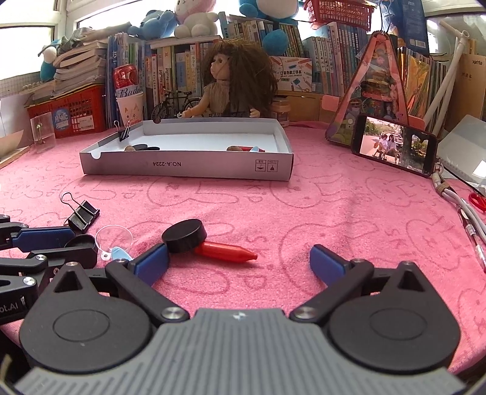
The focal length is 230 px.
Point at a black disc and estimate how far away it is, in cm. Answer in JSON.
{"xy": [184, 235], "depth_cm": 15.1}
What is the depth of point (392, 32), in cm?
45.2
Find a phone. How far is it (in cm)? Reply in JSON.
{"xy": [395, 146], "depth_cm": 33.0}
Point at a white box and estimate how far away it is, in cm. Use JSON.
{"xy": [188, 167], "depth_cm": 26.8}
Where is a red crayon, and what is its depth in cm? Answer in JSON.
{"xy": [225, 252], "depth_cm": 15.2}
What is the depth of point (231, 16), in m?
0.516
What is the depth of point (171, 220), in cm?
19.9
